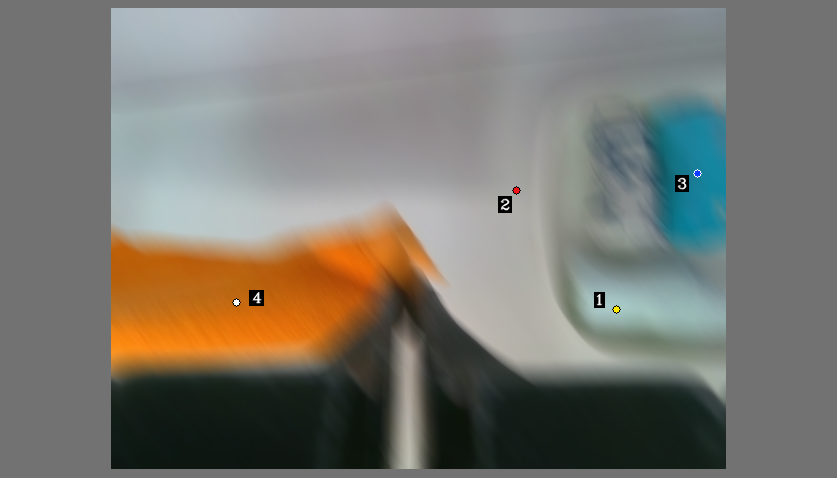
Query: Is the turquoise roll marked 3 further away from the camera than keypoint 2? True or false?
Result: False
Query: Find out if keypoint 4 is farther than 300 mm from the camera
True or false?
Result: False
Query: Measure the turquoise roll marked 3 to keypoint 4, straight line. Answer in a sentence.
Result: In the real scene, the turquoise roll marked 3 and keypoint 4 are separated by 414 mm, point to point.
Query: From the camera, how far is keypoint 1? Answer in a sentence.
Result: Keypoint 1 is at a depth of 377 mm.
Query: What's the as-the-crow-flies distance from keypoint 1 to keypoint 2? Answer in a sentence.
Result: distance from keypoint 1 to keypoint 2 is roughly 182 mm
